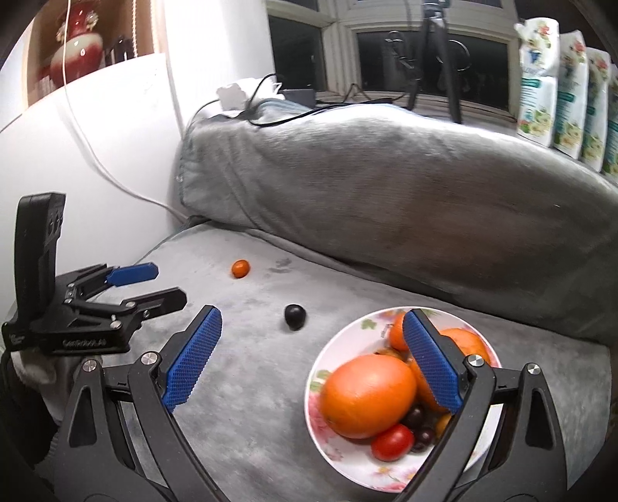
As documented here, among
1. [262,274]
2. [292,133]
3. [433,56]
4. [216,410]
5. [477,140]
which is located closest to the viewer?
[477,140]

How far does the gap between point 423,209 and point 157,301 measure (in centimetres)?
24.2

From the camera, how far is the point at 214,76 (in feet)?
1.326

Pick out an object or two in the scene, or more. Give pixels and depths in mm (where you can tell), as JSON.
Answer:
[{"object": "floral plate", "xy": [347, 328], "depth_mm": 215}, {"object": "grey backrest", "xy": [386, 185], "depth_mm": 217}, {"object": "small dark fruit", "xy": [295, 316], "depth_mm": 248}, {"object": "red tomato", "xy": [392, 441]}, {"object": "big orange", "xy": [367, 396], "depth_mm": 127}, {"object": "small orange fruit", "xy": [240, 268], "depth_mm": 331}]

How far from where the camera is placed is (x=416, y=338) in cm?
9.5

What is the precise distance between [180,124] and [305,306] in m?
0.430

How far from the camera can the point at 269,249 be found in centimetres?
37.9

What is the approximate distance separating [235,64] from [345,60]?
0.576m

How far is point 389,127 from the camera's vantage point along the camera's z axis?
197 mm

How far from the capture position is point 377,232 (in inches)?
9.91

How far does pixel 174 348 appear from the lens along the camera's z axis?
75 millimetres

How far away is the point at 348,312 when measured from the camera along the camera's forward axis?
0.866 ft

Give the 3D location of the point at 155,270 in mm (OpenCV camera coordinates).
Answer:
(-168, 29, 217)

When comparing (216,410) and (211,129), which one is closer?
(216,410)

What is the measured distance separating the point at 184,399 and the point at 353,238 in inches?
9.59

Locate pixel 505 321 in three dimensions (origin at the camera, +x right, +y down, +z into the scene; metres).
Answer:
(0.237, 0.095, 0.206)

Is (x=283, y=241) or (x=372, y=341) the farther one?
(x=283, y=241)

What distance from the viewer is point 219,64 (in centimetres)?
39.8
